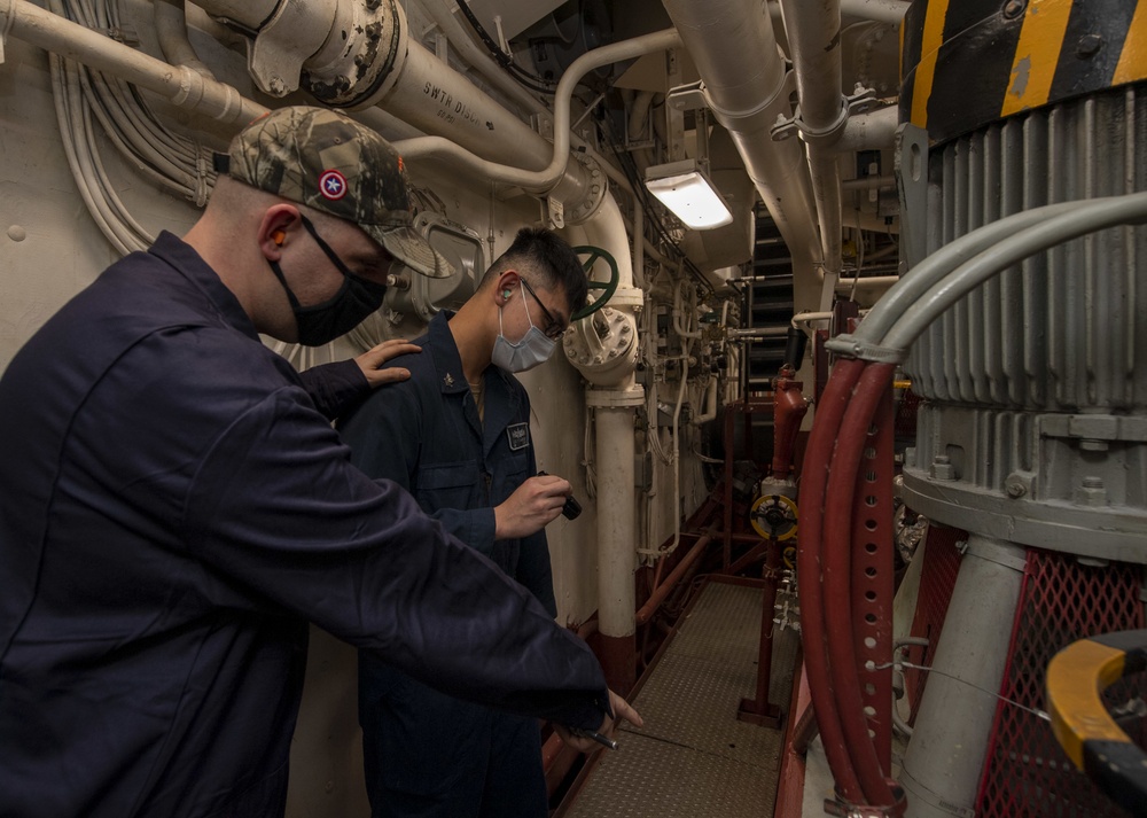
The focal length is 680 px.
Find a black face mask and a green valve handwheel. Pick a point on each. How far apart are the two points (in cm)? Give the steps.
Black face mask: at (334, 306), depth ~ 82.8 cm
Green valve handwheel: at (597, 285), depth ~ 199.0 cm
Difference across the image ~ 43.2 cm
Depth difference = 199.0 - 82.8 = 116.2 cm
Distance = sqrt(difference across the image**2 + depth difference**2) = sqrt(43.2**2 + 116.2**2) = 124.0 cm
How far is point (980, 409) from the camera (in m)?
0.726
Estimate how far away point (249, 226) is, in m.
0.752
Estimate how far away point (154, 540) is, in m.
0.638
